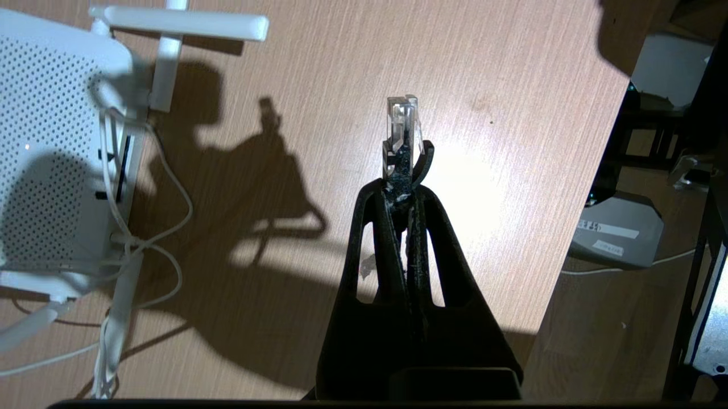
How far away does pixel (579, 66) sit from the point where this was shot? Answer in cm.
It's 33.3 centimeters away.

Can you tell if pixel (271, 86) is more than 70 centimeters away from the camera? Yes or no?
No

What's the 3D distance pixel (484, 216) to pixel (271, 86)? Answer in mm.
Around 222 millimeters, point to point.

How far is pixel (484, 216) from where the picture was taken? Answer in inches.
Pixel (484, 216) sits about 13.5 inches away.

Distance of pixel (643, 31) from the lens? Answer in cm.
Close to 33.1 centimeters.

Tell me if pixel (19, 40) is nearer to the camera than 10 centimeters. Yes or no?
No

